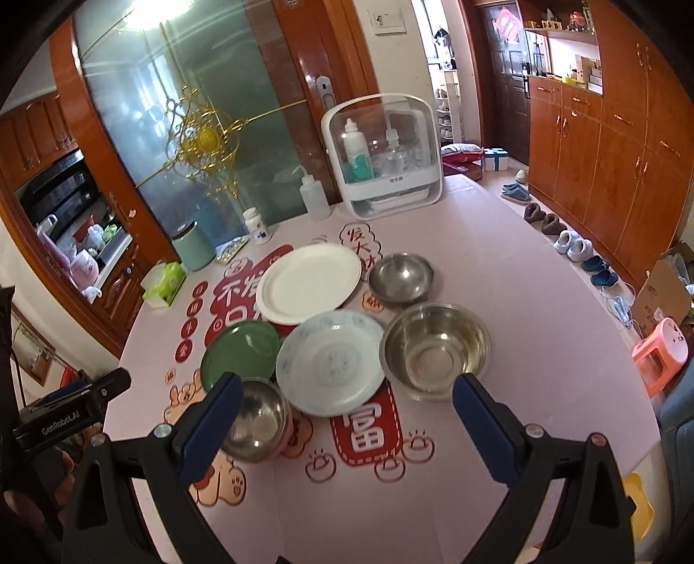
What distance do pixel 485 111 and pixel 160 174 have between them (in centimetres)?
321.9

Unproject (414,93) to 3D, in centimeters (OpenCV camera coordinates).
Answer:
(18.2, -56.2, 54.5)

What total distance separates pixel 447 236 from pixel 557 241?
143.1cm

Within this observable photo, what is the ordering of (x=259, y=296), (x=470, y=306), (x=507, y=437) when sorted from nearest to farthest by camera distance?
1. (x=507, y=437)
2. (x=470, y=306)
3. (x=259, y=296)

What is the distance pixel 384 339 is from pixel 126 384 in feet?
1.02

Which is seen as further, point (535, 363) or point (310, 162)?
point (310, 162)

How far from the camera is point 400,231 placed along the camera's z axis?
59.1 centimetres

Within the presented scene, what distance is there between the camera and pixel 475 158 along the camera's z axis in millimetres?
2038

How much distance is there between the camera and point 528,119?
1.75m

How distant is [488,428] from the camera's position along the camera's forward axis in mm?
81

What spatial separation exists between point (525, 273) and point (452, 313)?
0.687 feet

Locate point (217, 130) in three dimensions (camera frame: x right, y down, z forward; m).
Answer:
(-0.363, -0.467, 0.561)

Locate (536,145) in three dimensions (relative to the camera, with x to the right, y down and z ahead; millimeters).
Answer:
(1476, -1200, 1423)

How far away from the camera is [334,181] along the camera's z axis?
2.432 feet

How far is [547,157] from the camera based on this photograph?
1.36m

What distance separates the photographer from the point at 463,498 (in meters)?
0.23

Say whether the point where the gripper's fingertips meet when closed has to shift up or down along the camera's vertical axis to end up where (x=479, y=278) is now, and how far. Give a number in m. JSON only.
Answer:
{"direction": "up", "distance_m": 0.075}

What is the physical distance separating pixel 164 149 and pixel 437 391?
914 millimetres

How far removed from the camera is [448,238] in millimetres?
538

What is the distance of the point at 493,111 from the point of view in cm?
217.2

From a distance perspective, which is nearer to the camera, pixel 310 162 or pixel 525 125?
pixel 310 162

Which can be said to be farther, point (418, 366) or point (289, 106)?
point (289, 106)

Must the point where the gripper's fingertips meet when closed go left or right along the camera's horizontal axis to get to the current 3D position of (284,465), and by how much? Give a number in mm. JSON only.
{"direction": "left", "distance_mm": 90}

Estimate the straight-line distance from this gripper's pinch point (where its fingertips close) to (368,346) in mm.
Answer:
278

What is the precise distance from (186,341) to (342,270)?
398 mm

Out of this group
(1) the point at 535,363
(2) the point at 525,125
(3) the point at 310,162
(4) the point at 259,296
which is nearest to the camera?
(1) the point at 535,363

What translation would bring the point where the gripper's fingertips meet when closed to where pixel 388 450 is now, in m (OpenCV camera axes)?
(0.051, 0.161, 0.172)
